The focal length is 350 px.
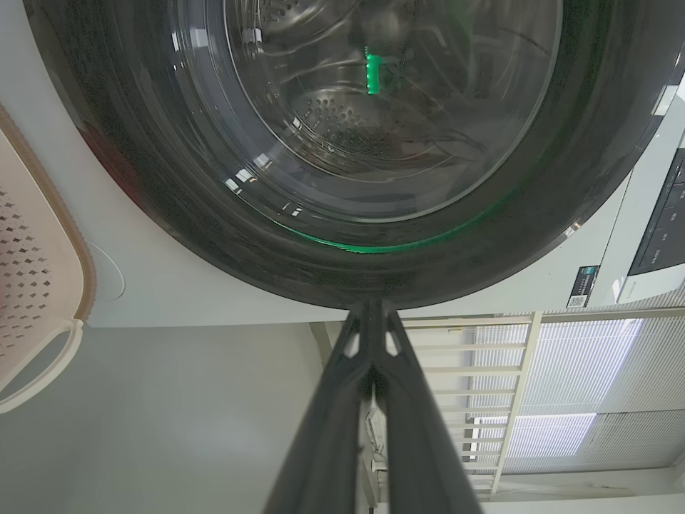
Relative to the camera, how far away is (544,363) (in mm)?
1760

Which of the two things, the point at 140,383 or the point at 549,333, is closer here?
the point at 140,383

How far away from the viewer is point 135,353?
709mm

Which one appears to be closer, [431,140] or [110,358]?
[431,140]

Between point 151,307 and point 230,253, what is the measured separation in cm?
17.9

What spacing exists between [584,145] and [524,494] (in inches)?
118.32

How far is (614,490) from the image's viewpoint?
214.0cm

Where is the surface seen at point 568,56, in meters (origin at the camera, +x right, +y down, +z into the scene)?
(0.186, -0.167, 0.267)

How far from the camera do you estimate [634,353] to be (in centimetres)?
160.2

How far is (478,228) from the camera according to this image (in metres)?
0.36

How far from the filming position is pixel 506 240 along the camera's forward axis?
0.35 m

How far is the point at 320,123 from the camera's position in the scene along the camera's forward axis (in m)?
0.38

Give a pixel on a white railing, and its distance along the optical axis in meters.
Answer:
(497, 370), 1.806 meters

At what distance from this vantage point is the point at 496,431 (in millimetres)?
2111

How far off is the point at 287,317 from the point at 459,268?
0.22m

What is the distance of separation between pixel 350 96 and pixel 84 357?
59.0 centimetres

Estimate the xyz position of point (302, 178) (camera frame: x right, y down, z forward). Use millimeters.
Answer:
(-44, -89, 404)

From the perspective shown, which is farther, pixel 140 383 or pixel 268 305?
pixel 140 383
